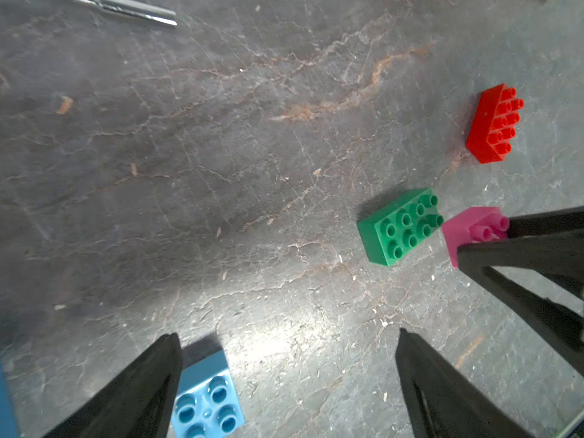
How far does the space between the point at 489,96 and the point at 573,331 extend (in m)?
0.207

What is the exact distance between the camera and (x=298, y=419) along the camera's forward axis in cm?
16.7

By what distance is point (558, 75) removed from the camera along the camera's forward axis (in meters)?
0.323

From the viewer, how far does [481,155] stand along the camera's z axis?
0.243m

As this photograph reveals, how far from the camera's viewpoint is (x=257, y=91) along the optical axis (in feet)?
0.498

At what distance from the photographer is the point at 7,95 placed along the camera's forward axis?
103 millimetres

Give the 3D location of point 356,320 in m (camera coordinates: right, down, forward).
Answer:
(0.048, 0.071, 0.187)

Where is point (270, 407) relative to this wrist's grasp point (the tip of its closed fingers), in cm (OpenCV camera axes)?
(-1.1, 6.4, 6.2)

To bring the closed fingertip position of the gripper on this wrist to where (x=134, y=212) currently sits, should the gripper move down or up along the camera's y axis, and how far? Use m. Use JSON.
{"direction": "up", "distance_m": 0.052}

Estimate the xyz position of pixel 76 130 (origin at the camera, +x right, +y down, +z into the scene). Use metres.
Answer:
(-0.104, -0.040, 0.114)

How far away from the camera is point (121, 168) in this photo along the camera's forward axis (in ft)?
0.400

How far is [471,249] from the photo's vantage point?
16.3 cm

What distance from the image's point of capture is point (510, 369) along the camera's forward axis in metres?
0.278

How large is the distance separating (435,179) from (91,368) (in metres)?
0.270

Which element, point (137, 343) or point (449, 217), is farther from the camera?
point (449, 217)

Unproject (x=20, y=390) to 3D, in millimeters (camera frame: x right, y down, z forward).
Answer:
(-122, 72, 107)

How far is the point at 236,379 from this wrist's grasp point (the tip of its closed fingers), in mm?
75

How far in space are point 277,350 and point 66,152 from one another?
6.06 inches

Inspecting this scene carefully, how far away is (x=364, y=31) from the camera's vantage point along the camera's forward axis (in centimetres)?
18.7

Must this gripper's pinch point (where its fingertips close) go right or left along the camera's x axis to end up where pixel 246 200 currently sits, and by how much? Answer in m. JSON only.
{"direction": "left", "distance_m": 0.025}

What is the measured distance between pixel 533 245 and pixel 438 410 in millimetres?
112

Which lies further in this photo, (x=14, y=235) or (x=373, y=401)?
(x=373, y=401)

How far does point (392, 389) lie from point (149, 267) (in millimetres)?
203

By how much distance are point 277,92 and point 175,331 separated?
148mm

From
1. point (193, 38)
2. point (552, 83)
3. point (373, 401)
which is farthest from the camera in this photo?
point (552, 83)

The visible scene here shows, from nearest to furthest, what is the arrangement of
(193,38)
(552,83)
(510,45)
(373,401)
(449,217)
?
1. (193,38)
2. (373,401)
3. (449,217)
4. (510,45)
5. (552,83)

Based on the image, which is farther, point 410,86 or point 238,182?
point 410,86
